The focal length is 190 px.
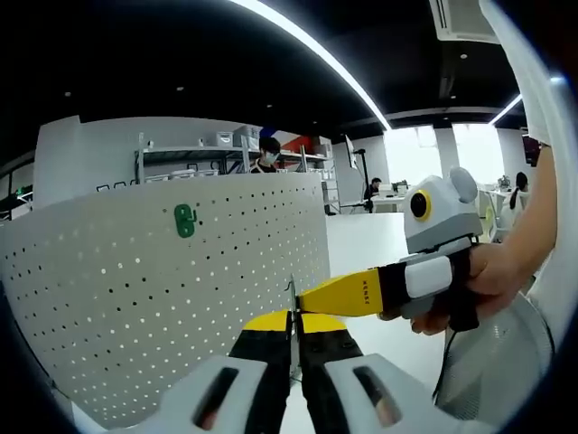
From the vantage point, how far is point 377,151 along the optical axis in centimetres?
489.3

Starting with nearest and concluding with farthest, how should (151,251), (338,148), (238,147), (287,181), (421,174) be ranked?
(151,251)
(287,181)
(238,147)
(421,174)
(338,148)

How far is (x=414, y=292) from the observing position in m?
0.090

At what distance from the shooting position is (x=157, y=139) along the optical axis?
79.38 inches

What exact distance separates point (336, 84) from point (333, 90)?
226mm

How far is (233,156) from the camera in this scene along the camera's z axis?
2.912m

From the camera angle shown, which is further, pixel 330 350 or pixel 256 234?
pixel 256 234

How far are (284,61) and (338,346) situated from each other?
9.685ft

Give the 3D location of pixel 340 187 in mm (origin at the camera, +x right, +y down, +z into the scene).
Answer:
(1429, -963, 5356)

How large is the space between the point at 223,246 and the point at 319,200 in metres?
0.299

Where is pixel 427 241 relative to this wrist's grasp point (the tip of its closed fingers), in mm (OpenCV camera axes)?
(127, -31, 17)

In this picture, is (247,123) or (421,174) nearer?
(247,123)

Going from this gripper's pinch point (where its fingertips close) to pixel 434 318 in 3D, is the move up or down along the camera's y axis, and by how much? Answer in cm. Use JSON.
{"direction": "down", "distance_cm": 2.9}

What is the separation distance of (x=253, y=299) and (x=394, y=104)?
497.1 centimetres

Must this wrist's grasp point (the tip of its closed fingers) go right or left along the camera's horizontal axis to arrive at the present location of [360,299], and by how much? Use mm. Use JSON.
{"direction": "right", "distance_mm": 42}

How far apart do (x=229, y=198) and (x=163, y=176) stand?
198.1 centimetres

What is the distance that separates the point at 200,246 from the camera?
248 millimetres

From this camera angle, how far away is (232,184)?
0.957 feet

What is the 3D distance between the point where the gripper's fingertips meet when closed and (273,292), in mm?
257

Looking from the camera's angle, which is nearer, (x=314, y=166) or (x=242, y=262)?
(x=242, y=262)

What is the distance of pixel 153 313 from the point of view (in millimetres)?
181

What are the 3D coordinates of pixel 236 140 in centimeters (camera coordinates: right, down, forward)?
(-82.7, -119.8, 259.9)

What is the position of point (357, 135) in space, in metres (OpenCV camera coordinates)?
(1.961, -2.559, 5.074)

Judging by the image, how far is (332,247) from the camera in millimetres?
1038

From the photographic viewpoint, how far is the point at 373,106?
3030 millimetres

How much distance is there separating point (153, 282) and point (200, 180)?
6.15 inches

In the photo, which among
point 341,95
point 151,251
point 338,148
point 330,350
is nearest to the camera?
point 330,350
